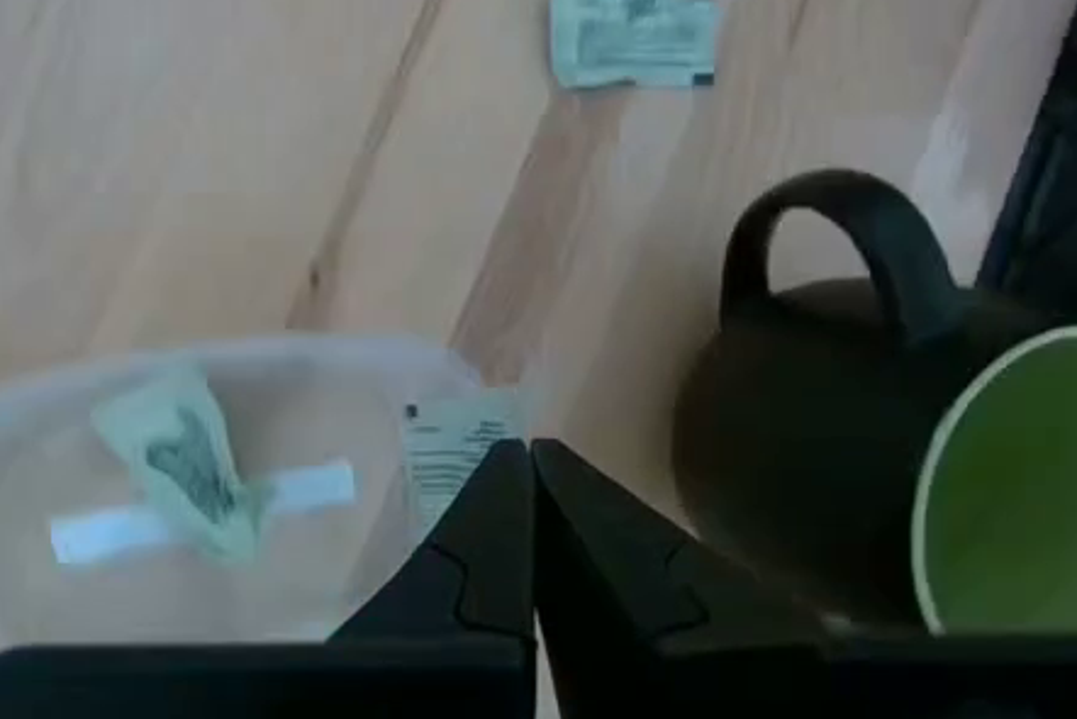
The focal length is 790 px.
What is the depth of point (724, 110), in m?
0.263
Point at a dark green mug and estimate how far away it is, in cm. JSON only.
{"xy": [941, 452], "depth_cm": 15.9}
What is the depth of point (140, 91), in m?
0.211
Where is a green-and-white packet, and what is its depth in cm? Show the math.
Pixel: (162, 420)
Endpoints: (142, 387), (228, 559)
Span in pixels = √((228 - 142)² + (559 - 387)²) = 192 px
True span ≈ 5.3 cm
Depth = focal length · true span / span in pixels = 790 · 5.3 / 192 = 21.8 cm
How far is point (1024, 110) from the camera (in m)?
0.300
